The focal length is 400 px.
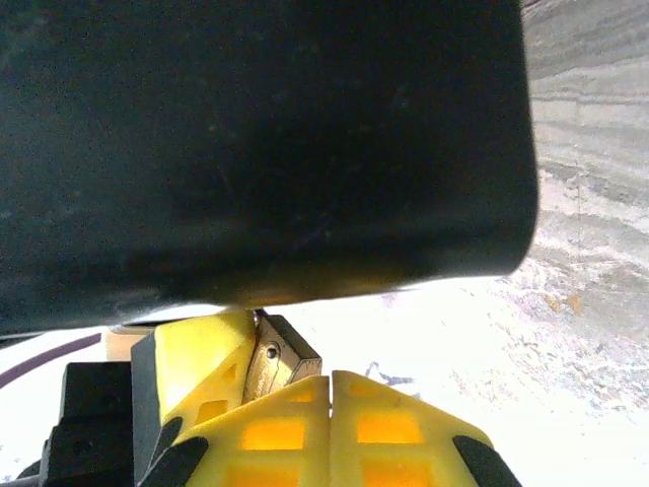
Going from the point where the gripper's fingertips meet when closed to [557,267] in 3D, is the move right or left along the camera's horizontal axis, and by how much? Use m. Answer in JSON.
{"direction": "right", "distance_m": 0.057}

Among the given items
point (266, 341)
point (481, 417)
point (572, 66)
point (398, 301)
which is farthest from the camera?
point (398, 301)

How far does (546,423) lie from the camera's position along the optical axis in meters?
0.12

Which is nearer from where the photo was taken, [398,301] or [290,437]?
[290,437]

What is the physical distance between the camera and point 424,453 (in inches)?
2.32

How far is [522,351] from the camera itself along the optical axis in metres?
0.12

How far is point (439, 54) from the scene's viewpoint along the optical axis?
0.05 m

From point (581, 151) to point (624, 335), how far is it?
0.133ft

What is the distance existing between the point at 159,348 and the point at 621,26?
0.486 ft

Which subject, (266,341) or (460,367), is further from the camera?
(460,367)

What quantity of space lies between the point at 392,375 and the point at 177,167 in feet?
0.78

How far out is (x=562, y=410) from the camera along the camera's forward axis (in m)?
0.11

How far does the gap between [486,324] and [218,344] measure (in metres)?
0.09

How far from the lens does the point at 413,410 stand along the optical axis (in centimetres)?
7.2

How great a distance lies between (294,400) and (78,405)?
4.98 inches

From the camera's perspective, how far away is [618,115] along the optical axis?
3.00 inches

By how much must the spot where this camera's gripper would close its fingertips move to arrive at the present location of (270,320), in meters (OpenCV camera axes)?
(-0.019, -0.011, 0.035)

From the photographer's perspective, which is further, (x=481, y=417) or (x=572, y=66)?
(x=481, y=417)

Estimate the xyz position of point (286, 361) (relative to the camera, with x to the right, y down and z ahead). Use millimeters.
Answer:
(-11, 34, 115)

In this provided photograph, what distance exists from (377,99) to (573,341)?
8.3 centimetres

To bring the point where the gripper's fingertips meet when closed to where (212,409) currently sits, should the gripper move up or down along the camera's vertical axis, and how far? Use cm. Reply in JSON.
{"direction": "down", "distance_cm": 1.8}

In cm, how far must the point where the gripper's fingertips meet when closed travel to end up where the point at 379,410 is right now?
2.3

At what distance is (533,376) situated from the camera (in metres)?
0.12

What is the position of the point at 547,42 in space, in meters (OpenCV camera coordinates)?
(0.050, -0.046, 0.089)

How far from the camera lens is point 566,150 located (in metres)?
0.09

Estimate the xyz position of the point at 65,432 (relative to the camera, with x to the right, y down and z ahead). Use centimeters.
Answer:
(-10.0, 7.2, 15.0)

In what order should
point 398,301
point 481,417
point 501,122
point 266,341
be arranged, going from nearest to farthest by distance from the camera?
1. point 501,122
2. point 266,341
3. point 481,417
4. point 398,301
